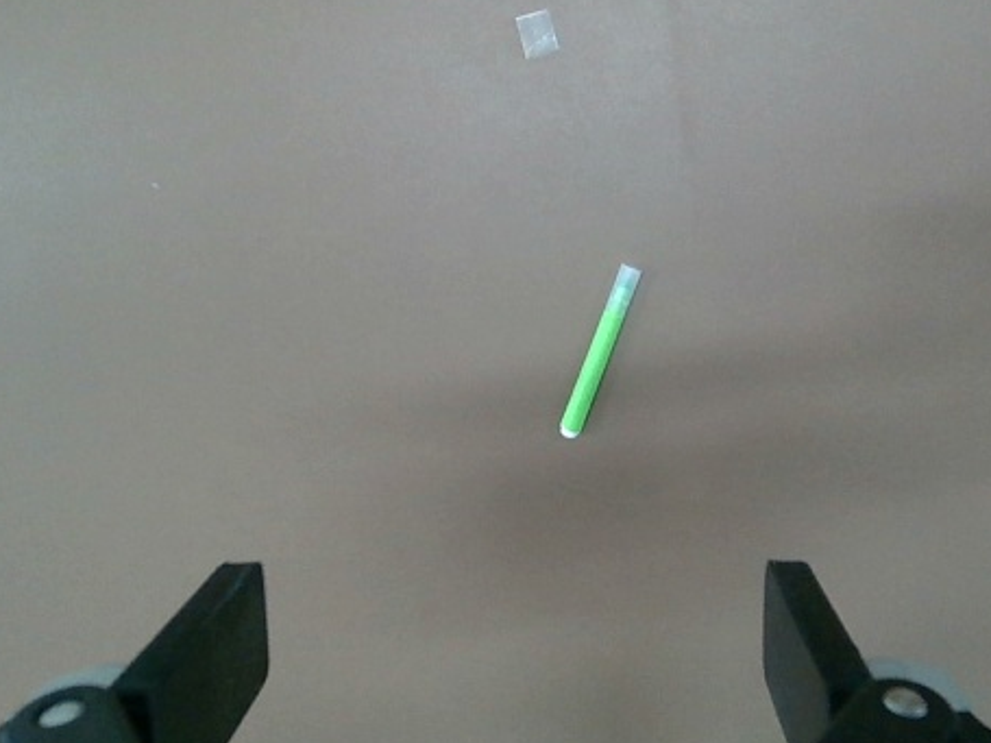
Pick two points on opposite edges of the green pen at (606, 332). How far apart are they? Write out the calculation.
Actual size ≈ 13.4 cm
Opposite edges: (567, 437), (632, 266)
Apparent size = sqrt((632 - 567)^2 + (437 - 266)^2) = 183 px
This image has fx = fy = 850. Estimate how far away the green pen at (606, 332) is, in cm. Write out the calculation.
Depth = focal length * actual size / apparent size = 850 * 13.4 / 183 = 62.2 cm
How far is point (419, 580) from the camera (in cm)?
64.5
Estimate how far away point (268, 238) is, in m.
0.625
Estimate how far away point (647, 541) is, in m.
0.630
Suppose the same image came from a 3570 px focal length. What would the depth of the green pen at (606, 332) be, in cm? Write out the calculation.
Depth = focal length * actual size / apparent size = 3570 * 13.4 / 183 = 261.4 cm
